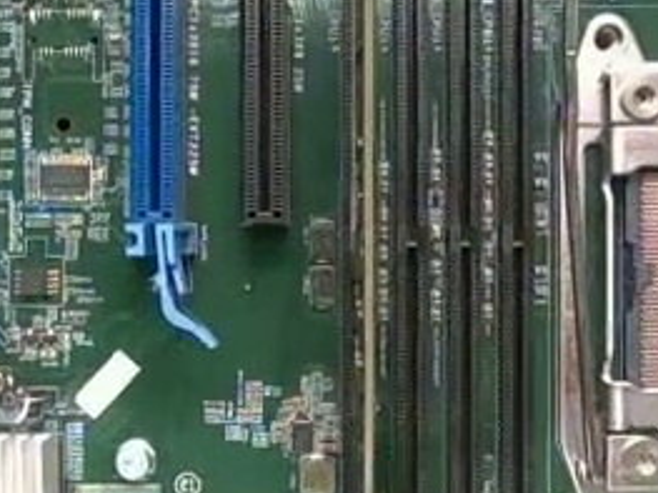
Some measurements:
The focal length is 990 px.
estimated 3D distance, the motherboard seen at (x=78, y=98) to the ram seen at (x=364, y=146) (inches)	2.2
the ram seen at (x=364, y=146) camera distance (inches)	7.6
point (x=389, y=274) camera distance (inches)	7.6
straight-line distance point (x=318, y=66) to point (x=356, y=228) (inches)	1.3
measured depth of the motherboard seen at (x=78, y=98) (inches)	7.7
point (x=461, y=78) depth estimate (inches)	7.6
point (x=596, y=334)–point (x=36, y=226) distance (inches)	4.4
